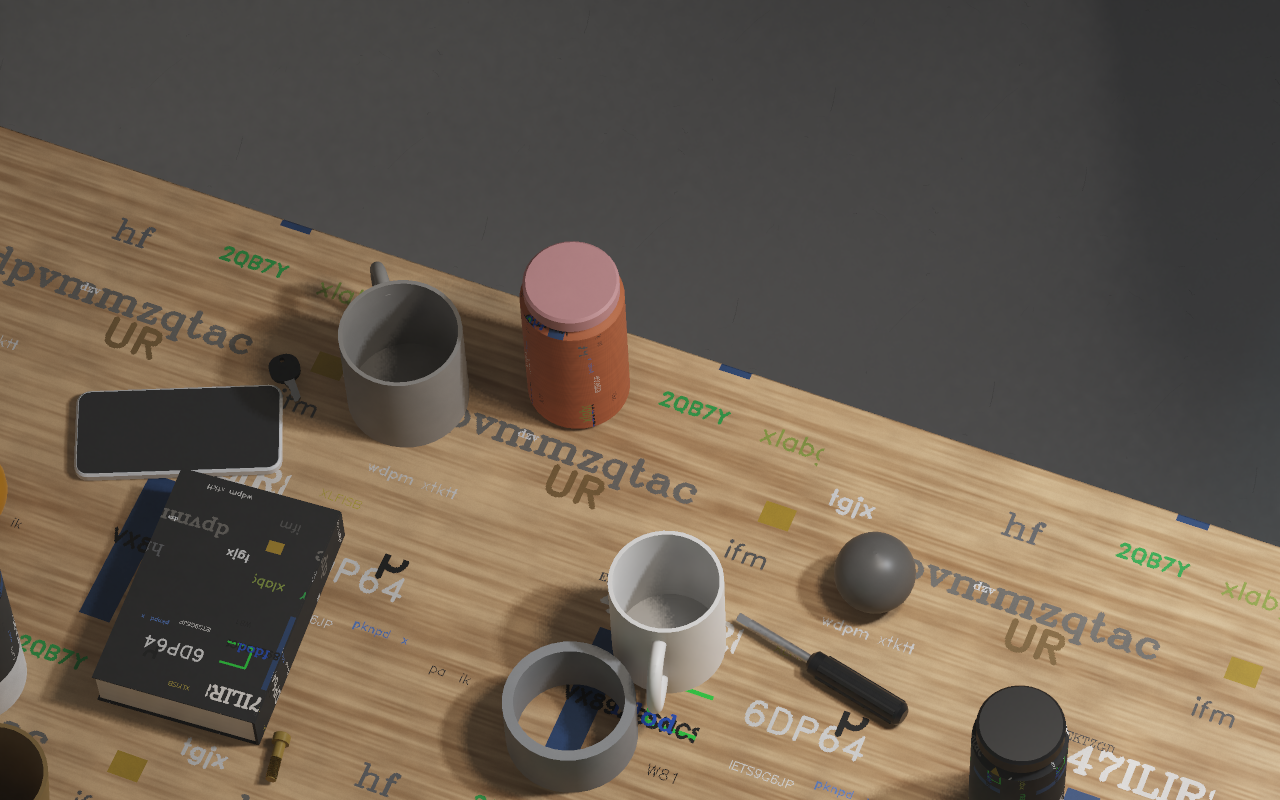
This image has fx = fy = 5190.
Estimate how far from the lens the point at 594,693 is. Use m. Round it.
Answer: 3.6 meters
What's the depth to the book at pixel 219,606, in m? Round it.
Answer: 3.6 meters
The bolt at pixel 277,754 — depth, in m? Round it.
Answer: 3.5 meters
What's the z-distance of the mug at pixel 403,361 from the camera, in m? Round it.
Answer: 3.7 meters
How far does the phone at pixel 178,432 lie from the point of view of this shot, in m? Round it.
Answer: 3.7 meters
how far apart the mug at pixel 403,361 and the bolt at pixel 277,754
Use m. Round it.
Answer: 0.3 meters
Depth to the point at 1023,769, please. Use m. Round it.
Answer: 3.4 meters
